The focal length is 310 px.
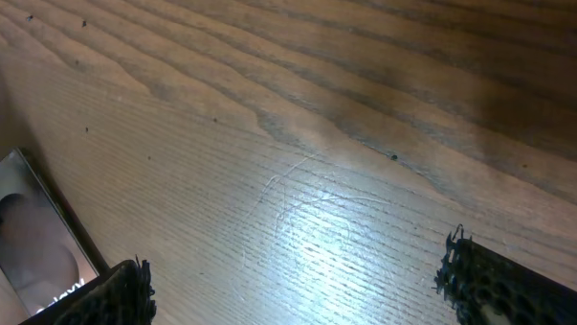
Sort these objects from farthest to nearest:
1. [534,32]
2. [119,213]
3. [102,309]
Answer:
1. [119,213]
2. [534,32]
3. [102,309]

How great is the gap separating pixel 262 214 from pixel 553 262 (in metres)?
0.14

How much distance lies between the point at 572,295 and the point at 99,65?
25.5cm

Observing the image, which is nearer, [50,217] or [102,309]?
[102,309]

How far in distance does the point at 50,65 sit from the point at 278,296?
0.777 ft

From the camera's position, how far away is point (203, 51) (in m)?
0.18

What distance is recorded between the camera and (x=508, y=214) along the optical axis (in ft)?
0.43

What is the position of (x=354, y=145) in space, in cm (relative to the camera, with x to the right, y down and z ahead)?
(3.2, -0.8, 15.1)

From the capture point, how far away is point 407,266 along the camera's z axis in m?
0.15

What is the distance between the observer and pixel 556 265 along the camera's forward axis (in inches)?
5.02

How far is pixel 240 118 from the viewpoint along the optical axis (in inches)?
6.83

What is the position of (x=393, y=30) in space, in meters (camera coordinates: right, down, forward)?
(0.046, -0.058, 0.136)

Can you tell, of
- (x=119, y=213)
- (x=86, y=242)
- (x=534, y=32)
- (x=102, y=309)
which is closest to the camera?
(x=102, y=309)

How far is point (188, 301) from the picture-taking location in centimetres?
21.6

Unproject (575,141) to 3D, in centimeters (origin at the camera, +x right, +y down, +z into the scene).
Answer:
(10.9, -0.8, 11.8)

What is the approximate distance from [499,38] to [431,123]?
0.132ft

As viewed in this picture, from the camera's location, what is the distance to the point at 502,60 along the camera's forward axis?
4.83 inches

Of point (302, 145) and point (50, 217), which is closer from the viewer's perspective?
point (302, 145)

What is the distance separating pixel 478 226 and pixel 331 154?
73 mm

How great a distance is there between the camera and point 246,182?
17.9 cm

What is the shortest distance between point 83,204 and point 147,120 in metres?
0.10

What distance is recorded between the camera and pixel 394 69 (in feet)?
0.46

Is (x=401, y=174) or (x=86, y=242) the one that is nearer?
(x=401, y=174)
